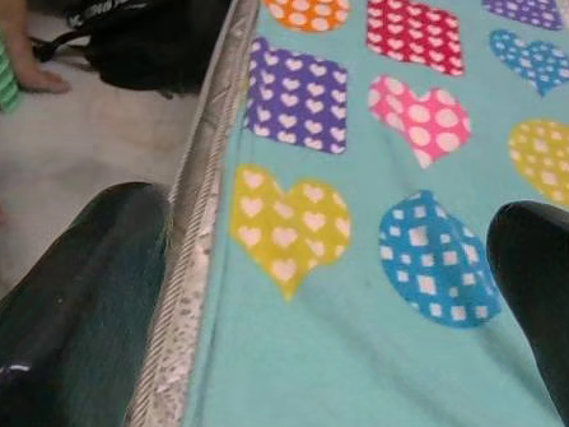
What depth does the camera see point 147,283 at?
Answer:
I'd say 0.089 m.
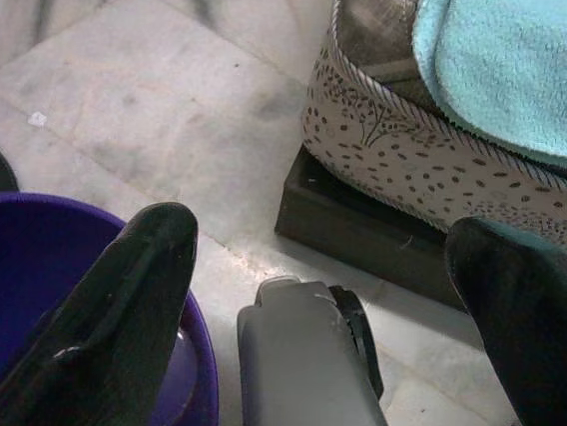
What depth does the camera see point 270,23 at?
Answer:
I'd say 0.722 m.
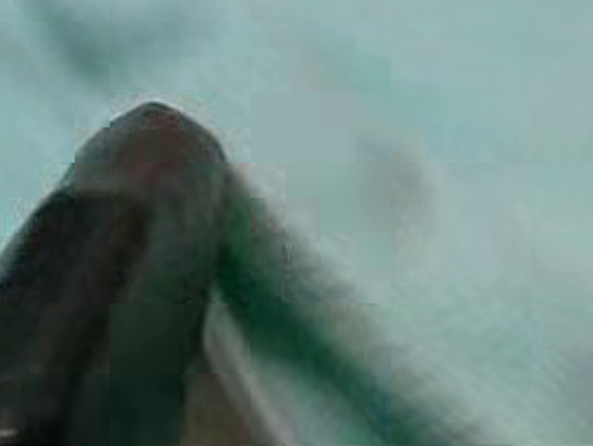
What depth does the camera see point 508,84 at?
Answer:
I'd say 0.179 m.
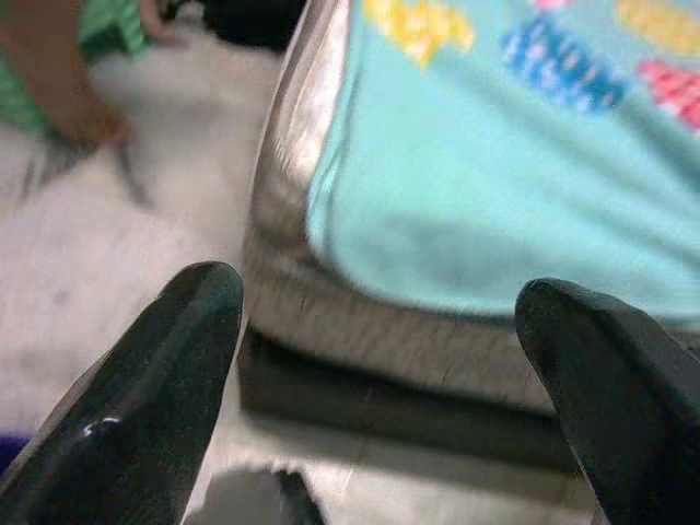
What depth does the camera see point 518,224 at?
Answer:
I'd say 0.274 m.
